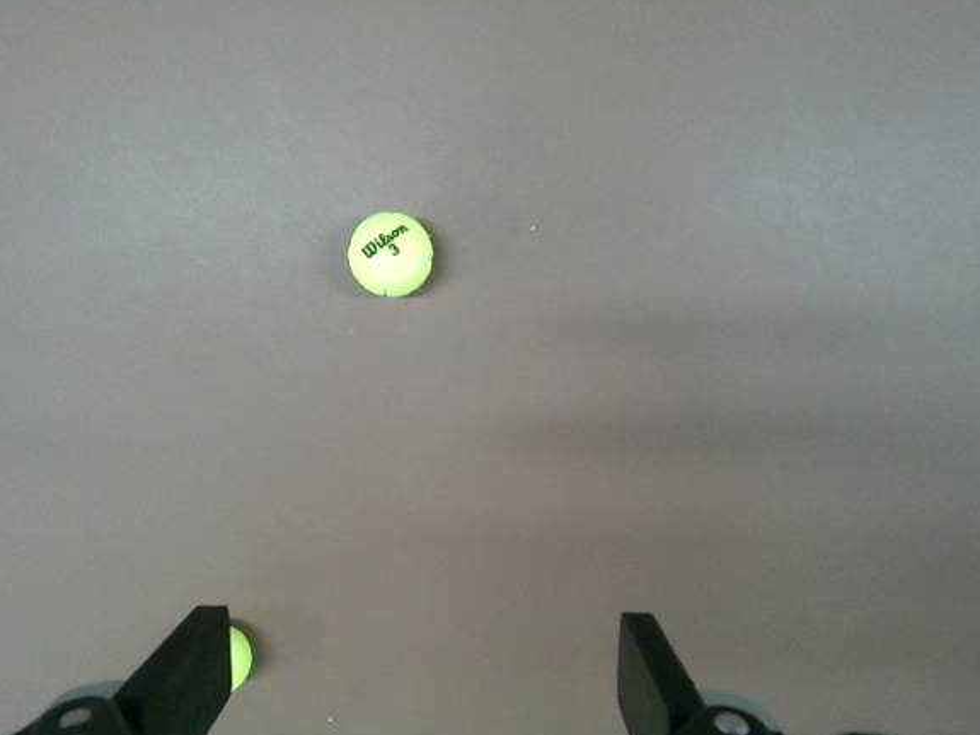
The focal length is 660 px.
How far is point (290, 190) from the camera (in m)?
0.567
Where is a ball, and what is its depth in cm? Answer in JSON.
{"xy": [391, 243], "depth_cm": 52.0}
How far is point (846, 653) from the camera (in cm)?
66.1
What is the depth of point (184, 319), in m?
0.591
